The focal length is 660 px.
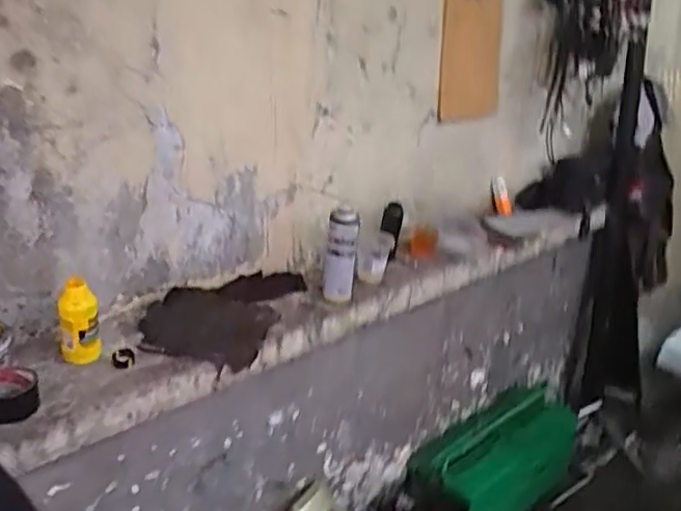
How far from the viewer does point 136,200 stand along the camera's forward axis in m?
1.290

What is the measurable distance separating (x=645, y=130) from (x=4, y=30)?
6.352 feet

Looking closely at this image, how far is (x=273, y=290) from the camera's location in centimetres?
149.7

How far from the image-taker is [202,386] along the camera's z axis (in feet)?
3.978

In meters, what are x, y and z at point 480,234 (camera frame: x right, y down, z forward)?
(0.387, -0.059, 1.839)

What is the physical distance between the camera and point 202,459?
131.2 centimetres

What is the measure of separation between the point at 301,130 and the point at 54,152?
1.823 ft

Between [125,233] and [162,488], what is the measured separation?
0.495 metres

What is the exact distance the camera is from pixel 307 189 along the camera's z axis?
1.497 metres

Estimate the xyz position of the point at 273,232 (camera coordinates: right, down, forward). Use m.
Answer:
(-0.151, -0.053, 1.495)

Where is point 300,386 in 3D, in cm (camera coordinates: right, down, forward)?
(-8.8, 29.1, 146.9)

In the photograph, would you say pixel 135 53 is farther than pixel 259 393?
No

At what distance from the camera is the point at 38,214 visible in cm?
117.5

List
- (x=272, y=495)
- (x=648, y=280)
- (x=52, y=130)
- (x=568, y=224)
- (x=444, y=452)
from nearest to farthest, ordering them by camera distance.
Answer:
(x=52, y=130) < (x=272, y=495) < (x=444, y=452) < (x=568, y=224) < (x=648, y=280)

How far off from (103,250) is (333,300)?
0.491 m

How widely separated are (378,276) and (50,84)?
791 millimetres

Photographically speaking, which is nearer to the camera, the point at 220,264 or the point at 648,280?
the point at 220,264

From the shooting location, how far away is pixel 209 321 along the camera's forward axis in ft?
4.374

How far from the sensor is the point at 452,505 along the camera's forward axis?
1673mm

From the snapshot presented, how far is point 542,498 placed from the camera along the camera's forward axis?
6.474ft

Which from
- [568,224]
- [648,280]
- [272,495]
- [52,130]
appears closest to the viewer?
[52,130]

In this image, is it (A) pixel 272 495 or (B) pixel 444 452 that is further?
(B) pixel 444 452

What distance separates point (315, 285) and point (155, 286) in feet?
1.175
